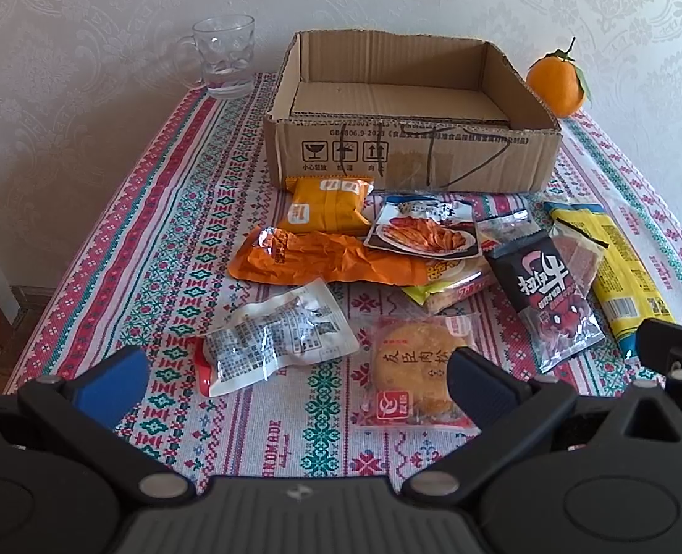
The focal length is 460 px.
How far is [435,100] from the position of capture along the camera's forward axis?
0.530 m

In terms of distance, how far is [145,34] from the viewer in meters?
0.533

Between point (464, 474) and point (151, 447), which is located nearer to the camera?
point (464, 474)

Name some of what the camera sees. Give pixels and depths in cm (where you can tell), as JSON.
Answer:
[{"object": "cardboard box", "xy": [412, 157], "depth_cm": 36.8}, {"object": "glass mug", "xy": [227, 55]}, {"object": "patterned tablecloth", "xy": [181, 221], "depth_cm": 37.8}, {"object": "picture pouch", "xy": [424, 231], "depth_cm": 33.1}, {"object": "small orange bag", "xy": [325, 205], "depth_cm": 33.9}, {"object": "orange packet", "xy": [331, 258], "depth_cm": 31.4}]

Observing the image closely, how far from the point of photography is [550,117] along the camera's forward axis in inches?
14.80

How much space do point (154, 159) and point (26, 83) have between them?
0.366 meters

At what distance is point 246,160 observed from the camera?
1.458 ft

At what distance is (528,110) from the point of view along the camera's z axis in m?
0.426

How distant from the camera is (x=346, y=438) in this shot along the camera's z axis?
0.828ft

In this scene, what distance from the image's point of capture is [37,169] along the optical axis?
0.675m

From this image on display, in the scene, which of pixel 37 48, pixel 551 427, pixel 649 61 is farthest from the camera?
pixel 649 61

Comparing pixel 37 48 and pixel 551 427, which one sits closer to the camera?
pixel 551 427

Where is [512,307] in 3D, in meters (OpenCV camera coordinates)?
(0.111, 0.021, 0.283)

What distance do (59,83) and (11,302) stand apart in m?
0.591

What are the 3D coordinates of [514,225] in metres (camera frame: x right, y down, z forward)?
(0.143, -0.040, 0.356)

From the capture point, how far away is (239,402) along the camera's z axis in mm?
265

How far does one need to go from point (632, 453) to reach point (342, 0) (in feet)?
1.986

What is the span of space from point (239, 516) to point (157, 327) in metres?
0.267
